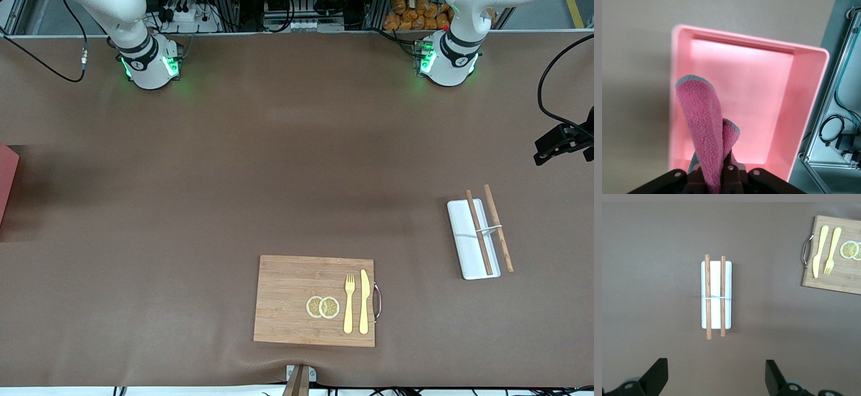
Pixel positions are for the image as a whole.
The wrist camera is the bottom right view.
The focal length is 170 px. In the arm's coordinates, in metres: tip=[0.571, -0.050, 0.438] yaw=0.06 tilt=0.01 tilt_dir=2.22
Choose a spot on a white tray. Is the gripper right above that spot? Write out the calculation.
White tray: at (728, 296)
Going straight down, the gripper lands at: (724, 317)
Gap right in the picture ≈ 0.015 m
Gap up in the picture ≈ 0.063 m
Picture right, in the arm's axes = (cos(yaw), sin(yaw)) = (cos(0.06), sin(0.06)) = (0.998, 0.060)
Picture up, in the arm's axes = (-sin(yaw), cos(yaw)) = (-0.060, 0.998)
Move = gap right * picture right + gap up * picture up = 0.015 * (0.998, 0.060) + 0.063 * (-0.060, 0.998) = (0.011, 0.064) m
New position = tip + move = (0.571, -0.050) + (0.011, 0.064) = (0.582, 0.014) m
Length of the move = sqrt(0.011^2 + 0.064^2) = 0.065 m
Lined up (within 0.02 m)? 0.065 >= 0.02, so no
